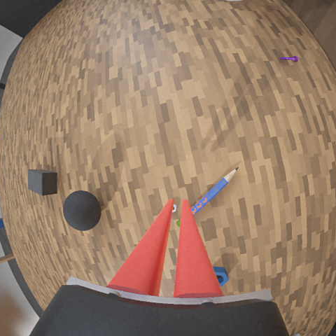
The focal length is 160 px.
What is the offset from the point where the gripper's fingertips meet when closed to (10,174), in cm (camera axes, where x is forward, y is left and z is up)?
(17.7, 51.2, 1.3)

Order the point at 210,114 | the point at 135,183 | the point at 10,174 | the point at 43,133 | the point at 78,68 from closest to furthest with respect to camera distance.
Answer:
the point at 210,114
the point at 135,183
the point at 78,68
the point at 43,133
the point at 10,174

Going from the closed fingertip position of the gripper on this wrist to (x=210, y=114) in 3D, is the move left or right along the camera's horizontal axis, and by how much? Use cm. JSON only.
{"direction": "right", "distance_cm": 4.1}

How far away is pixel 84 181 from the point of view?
0.23 meters

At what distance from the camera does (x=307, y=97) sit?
142 millimetres

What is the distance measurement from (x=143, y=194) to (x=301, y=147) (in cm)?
21.2

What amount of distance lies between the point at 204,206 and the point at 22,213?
0.48 m

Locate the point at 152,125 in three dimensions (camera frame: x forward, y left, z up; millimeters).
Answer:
(199, 21, 55)

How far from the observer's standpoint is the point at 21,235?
32.5cm

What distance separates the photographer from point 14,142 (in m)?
0.32

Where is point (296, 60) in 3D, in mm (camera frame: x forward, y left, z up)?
(137, -179, 157)

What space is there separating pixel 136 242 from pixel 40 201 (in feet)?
0.83

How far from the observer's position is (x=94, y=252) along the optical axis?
0.23 metres

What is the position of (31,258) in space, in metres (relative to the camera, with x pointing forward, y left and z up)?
(0.313, 0.433, -0.272)

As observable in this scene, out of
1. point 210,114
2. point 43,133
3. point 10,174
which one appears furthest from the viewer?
point 10,174

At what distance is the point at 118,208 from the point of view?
0.21 m

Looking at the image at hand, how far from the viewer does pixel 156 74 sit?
0.20m

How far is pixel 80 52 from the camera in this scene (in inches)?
9.85

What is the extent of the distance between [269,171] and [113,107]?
22.9 cm

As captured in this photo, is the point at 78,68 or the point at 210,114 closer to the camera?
the point at 210,114

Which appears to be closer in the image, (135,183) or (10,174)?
(135,183)

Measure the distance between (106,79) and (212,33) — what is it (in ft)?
0.61

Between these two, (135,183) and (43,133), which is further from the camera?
(43,133)

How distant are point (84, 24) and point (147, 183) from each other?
44.8 cm

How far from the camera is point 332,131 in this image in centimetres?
13.1

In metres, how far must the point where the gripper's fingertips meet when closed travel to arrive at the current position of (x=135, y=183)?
0.07
